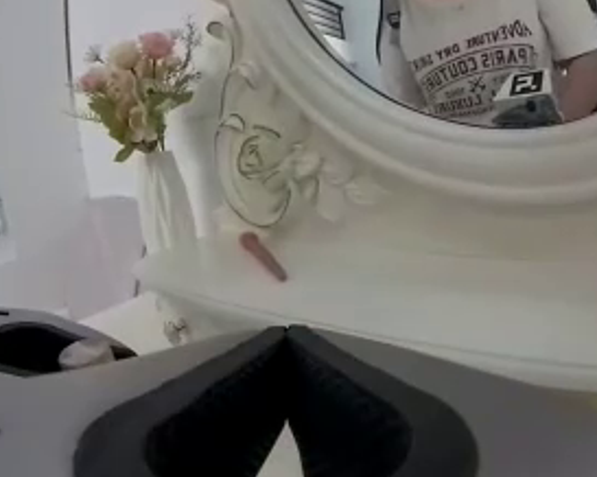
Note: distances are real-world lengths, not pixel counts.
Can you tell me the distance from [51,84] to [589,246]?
118.0 cm

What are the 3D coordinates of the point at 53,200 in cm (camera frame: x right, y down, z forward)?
(-71.2, -8.3, 82.6)

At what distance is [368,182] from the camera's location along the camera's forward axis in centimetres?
27.9

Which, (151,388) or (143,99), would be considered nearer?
(151,388)

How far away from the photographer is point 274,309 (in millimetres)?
236

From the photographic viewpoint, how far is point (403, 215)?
0.271 metres

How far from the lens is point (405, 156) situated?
238 mm

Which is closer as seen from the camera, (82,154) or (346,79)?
(346,79)

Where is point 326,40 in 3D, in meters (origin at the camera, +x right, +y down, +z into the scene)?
(0.028, -0.183, 0.270)

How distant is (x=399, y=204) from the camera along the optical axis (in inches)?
10.62

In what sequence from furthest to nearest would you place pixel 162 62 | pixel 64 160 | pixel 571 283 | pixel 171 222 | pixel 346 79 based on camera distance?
pixel 64 160
pixel 171 222
pixel 162 62
pixel 346 79
pixel 571 283

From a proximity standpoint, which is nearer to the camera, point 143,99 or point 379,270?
point 379,270

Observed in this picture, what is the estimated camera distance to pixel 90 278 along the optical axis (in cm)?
93.6

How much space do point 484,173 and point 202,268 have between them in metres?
0.265

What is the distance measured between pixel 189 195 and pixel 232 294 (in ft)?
0.691

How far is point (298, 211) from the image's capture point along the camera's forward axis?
0.336 metres

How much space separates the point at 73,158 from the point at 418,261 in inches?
39.34

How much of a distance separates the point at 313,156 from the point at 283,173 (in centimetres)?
4.1

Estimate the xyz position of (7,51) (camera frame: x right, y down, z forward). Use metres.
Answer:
(-0.829, -0.482, 0.638)

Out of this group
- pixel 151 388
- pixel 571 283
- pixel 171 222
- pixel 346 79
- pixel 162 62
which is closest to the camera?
pixel 151 388

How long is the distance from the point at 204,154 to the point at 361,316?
0.302 meters

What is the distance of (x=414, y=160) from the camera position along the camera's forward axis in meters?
0.235

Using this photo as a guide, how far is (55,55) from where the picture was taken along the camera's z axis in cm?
74.7
